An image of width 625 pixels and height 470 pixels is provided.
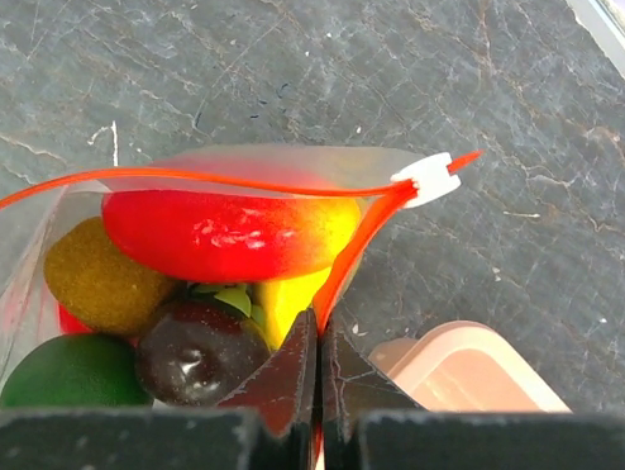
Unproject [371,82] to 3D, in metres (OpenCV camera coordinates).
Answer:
(0.048, -0.122, 0.404)

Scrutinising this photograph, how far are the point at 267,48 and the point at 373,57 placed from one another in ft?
0.281

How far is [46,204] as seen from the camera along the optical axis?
358mm

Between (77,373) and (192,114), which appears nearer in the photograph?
(77,373)

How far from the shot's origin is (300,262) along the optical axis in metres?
0.221

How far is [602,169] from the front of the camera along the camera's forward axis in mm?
428

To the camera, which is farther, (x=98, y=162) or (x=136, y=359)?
(x=98, y=162)

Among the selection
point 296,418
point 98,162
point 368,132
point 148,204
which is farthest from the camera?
point 368,132

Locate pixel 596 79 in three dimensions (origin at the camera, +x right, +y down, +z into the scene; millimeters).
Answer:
(252, -138, 434)

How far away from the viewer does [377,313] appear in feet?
1.279

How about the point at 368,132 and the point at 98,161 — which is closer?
the point at 98,161

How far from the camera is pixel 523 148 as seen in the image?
0.419 m

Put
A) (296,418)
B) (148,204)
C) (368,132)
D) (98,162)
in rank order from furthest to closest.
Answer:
(368,132) > (98,162) > (148,204) > (296,418)

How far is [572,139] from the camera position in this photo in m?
0.426

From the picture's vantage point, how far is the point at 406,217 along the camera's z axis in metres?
0.400

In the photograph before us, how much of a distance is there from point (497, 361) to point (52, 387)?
21.3cm

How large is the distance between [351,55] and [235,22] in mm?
94

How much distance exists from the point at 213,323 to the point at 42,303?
0.189 m

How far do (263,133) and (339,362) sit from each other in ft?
1.020

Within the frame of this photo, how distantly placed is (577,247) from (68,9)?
448 mm

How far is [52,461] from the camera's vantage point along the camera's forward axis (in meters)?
0.032

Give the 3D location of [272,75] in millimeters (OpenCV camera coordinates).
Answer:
(-31, -124, 394)

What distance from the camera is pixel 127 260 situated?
23.9 cm
